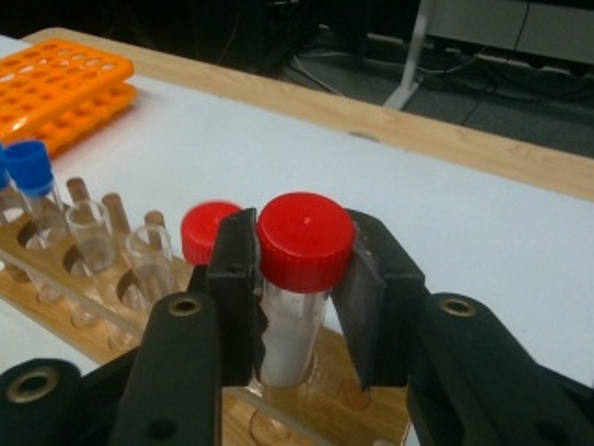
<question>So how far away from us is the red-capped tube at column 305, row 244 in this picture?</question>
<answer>3.2in</answer>
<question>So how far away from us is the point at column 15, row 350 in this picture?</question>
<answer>8.5in</answer>
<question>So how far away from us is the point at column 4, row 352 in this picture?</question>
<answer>8.5in</answer>
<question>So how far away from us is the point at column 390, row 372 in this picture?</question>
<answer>3.2in</answer>
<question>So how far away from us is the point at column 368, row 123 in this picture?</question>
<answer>17.1in</answer>
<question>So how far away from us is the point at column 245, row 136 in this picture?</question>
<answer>14.8in</answer>
